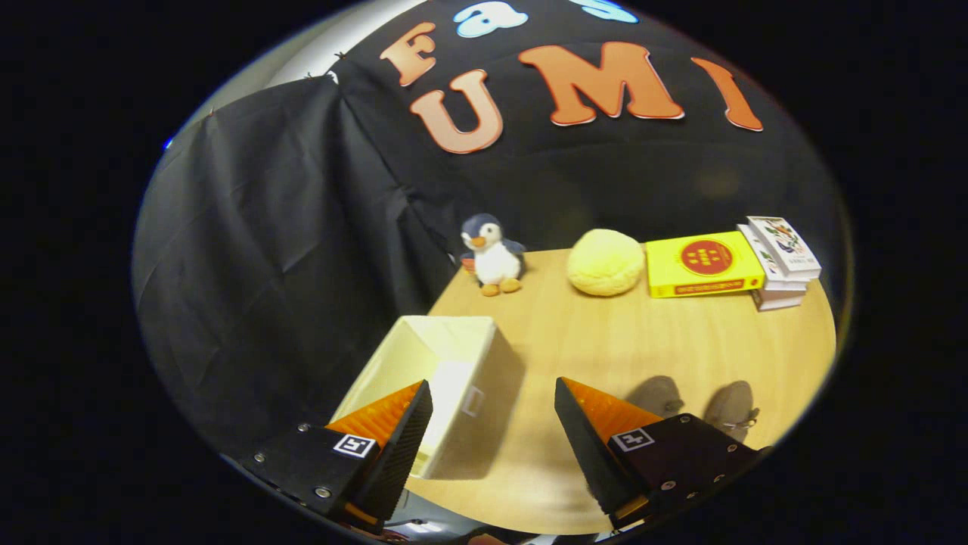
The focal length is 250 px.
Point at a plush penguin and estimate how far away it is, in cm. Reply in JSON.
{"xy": [492, 255], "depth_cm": 65.0}
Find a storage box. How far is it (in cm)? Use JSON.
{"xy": [446, 378], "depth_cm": 47.0}
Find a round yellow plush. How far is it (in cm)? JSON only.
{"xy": [605, 263], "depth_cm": 47.7}
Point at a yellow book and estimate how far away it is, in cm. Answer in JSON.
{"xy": [702, 263], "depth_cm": 39.0}
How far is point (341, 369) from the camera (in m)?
0.75
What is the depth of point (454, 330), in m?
0.42
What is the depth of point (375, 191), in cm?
88.5
